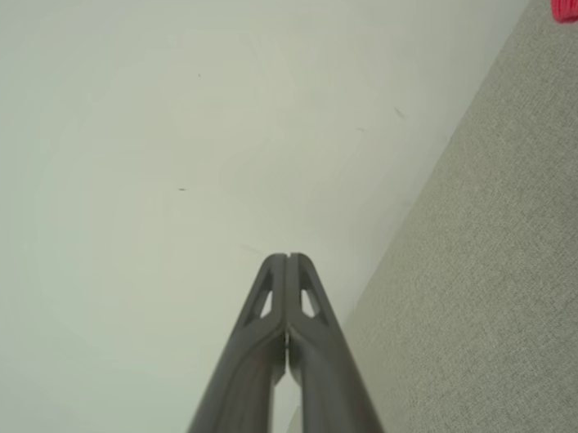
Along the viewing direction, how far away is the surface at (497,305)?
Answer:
Its depth is about 219 mm.
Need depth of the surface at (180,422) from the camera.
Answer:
The camera is 904 mm from the surface at (180,422).
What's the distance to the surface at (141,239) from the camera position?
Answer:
599 mm from the camera.
